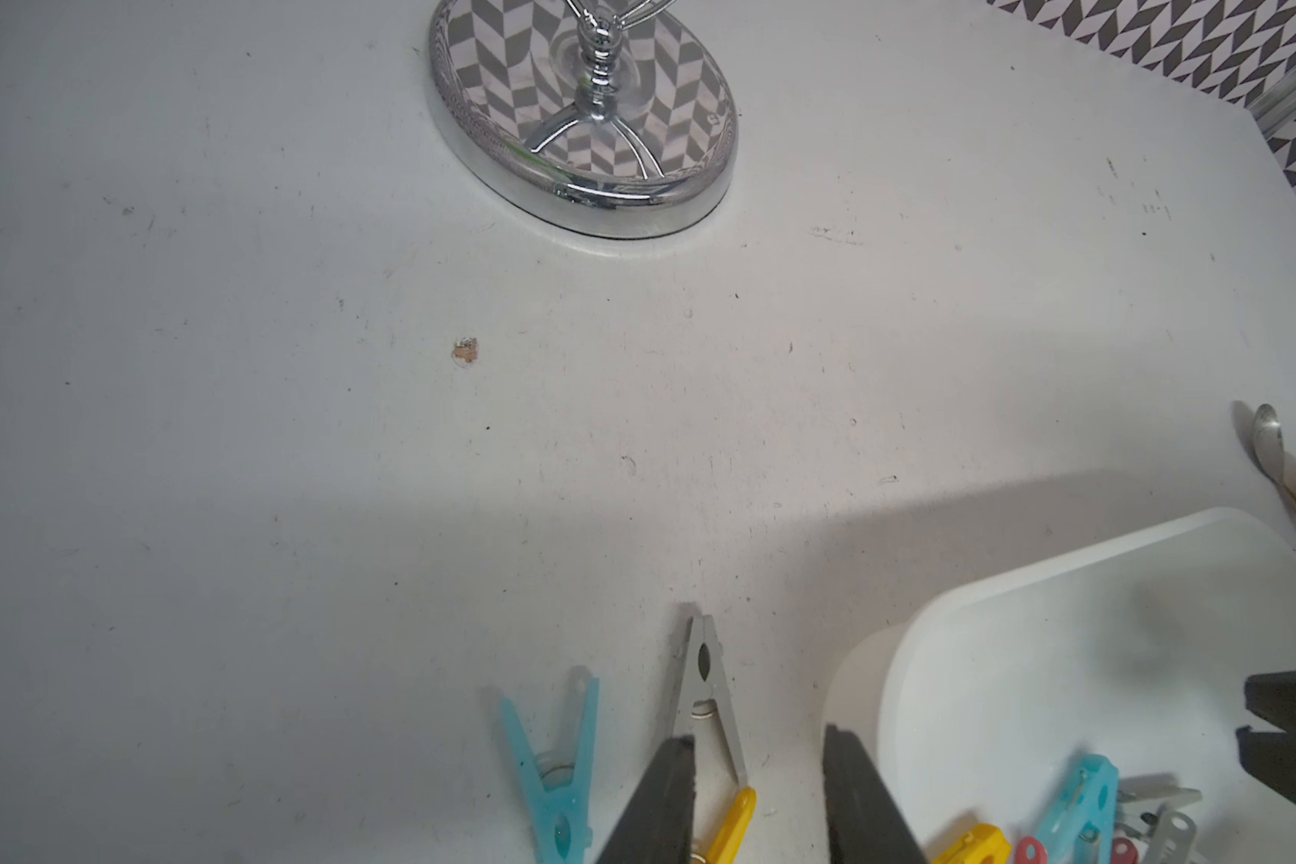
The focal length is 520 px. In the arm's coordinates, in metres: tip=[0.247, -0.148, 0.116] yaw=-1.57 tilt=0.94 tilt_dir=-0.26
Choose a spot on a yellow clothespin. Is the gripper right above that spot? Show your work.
Yellow clothespin: at (727, 847)
Spot straight below the gripper: (624, 714)
Offset right in the image ≈ 0.037 m
Offset up in the image ≈ -0.037 m
Image right, in the arm's axes = (cos(yaw), sin(yaw)) = (cos(-1.57), sin(-1.57)) = (0.001, -1.000)
Image up, in the arm's axes = (-sin(yaw), cos(yaw)) = (1.000, 0.001)
Move = offset right × image right + offset up × image up = 0.037 × (0.001, -1.000) + (-0.037) × (1.000, 0.001) = (-0.037, -0.037) m
Goal = tip + move = (0.247, -0.148) + (-0.037, -0.037) = (0.210, -0.185) m
Distance to move = √((-0.037)² + (-0.037)²) = 0.052 m
Lined up (within 0.02 m)? 0.052 ≥ 0.02, so no
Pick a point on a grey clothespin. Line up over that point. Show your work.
Grey clothespin: at (702, 699)
Spot straight below the gripper: (624, 714)
Offset right in the image ≈ 0.028 m
Offset up in the image ≈ 0.005 m
Image right, in the arm's axes = (cos(yaw), sin(yaw)) = (cos(-1.57), sin(-1.57)) = (0.001, -1.000)
Image up, in the arm's axes = (-sin(yaw), cos(yaw)) = (1.000, 0.001)
Move = offset right × image right + offset up × image up = 0.028 × (0.001, -1.000) + 0.005 × (1.000, 0.001) = (0.005, -0.028) m
Goal = tip + move = (0.247, -0.148) + (0.005, -0.028) = (0.252, -0.176) m
Distance to move = √(0.005² + (-0.028)²) = 0.028 m
Lined up before the move (within 0.02 m)? 0.028 ≥ 0.02, so no
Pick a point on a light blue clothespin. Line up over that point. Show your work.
Light blue clothespin: at (1078, 821)
Spot straight below the gripper: (624, 714)
Offset right in the image ≈ 0.193 m
Offset up in the image ≈ -0.040 m
Image right, in the arm's axes = (cos(yaw), sin(yaw)) = (cos(-1.57), sin(-1.57)) = (0.001, -1.000)
Image up, in the arm's axes = (-sin(yaw), cos(yaw)) = (1.000, 0.001)
Move = offset right × image right + offset up × image up = 0.193 × (0.001, -1.000) + (-0.040) × (1.000, 0.001) = (-0.040, -0.193) m
Goal = tip + move = (0.247, -0.148) + (-0.040, -0.193) = (0.207, -0.341) m
Distance to move = √((-0.040)² + (-0.193)²) = 0.197 m
Lined up before the move (within 0.02 m)? 0.197 ≥ 0.02, so no
